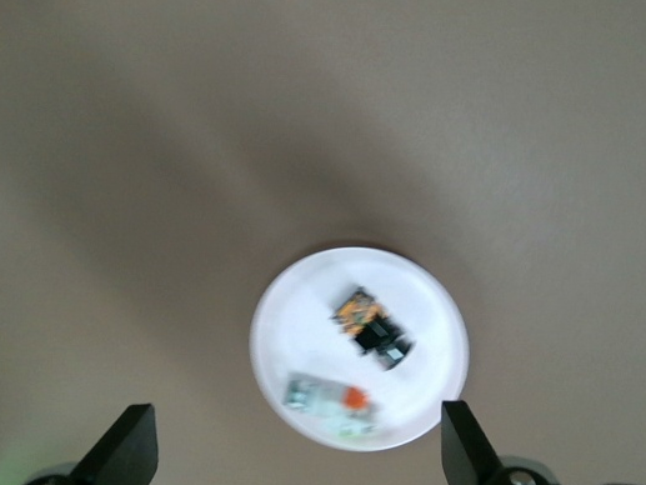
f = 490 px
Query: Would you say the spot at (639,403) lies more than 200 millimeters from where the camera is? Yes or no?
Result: Yes.
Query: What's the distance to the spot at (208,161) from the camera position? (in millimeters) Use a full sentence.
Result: Seen from the camera, the spot at (208,161) lies at a depth of 435 millimeters.
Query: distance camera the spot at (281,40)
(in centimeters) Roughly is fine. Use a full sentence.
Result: The distance from the camera to the spot at (281,40) is 41 centimeters.
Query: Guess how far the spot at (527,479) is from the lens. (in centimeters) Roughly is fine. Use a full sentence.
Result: The estimated depth of the spot at (527,479) from the camera is 10 centimeters.
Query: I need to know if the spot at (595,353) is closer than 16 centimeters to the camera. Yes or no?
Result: No.
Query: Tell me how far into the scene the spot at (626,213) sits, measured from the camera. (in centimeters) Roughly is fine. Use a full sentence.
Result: The z-distance from the camera to the spot at (626,213) is 38 centimeters.
